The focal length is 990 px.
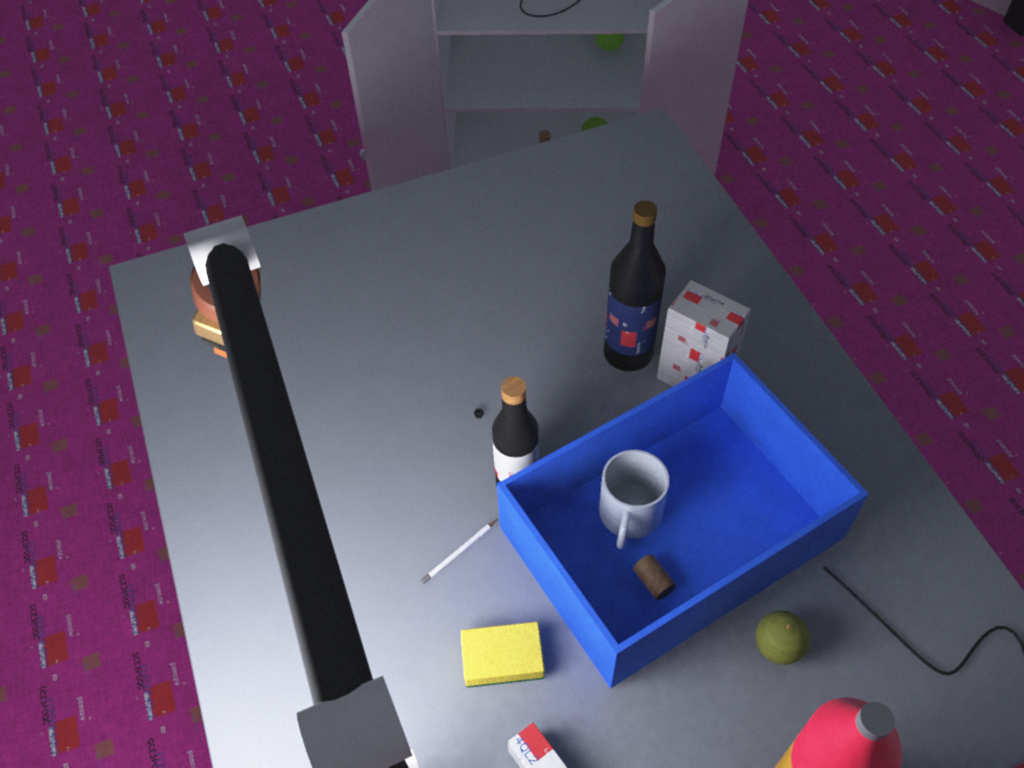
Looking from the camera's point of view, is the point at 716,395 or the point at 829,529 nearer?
the point at 829,529

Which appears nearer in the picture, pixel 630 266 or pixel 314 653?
pixel 314 653

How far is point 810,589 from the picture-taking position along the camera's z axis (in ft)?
4.199

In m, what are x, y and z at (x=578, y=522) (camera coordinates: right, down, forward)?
(0.090, 0.187, 1.340)

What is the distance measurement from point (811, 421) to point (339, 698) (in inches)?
38.10

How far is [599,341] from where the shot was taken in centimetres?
152.2

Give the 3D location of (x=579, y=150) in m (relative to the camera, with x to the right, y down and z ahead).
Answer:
(0.121, -0.418, 1.772)

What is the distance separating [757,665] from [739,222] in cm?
76.1

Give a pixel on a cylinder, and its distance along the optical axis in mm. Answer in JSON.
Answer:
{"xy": [654, 577], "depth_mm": 1258}

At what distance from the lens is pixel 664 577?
1.258 meters

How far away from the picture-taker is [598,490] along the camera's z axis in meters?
1.368

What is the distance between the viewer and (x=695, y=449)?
1402mm

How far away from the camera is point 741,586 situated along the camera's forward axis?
3.953 feet

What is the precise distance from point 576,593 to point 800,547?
0.964ft

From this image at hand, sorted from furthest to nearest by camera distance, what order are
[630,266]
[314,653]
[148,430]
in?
[148,430] → [630,266] → [314,653]

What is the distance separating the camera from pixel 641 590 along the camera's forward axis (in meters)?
1.281

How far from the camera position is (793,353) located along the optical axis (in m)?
1.500

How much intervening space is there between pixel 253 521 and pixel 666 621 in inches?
22.90
